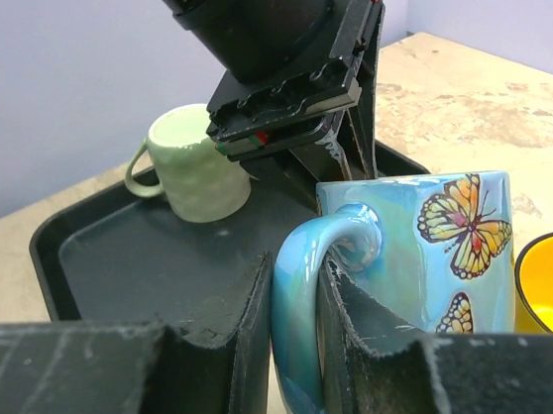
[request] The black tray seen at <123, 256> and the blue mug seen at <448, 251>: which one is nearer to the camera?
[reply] Weighing the black tray seen at <123, 256> against the blue mug seen at <448, 251> for camera distance, the nearer is the blue mug.
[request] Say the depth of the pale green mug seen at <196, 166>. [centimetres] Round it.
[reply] The pale green mug seen at <196, 166> appears at a camera distance of 35cm.
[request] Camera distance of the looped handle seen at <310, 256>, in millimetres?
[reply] The z-distance from the camera to the looped handle seen at <310, 256> is 118mm.
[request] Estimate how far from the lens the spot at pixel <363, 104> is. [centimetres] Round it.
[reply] The camera is separated from the spot at pixel <363, 104> by 20cm.
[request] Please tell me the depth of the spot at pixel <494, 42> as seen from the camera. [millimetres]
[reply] Along the camera's viewing axis, the spot at pixel <494, 42> is 558mm out.
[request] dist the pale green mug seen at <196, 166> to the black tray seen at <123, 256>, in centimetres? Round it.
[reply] The distance separating the pale green mug seen at <196, 166> and the black tray seen at <123, 256> is roughly 12cm.
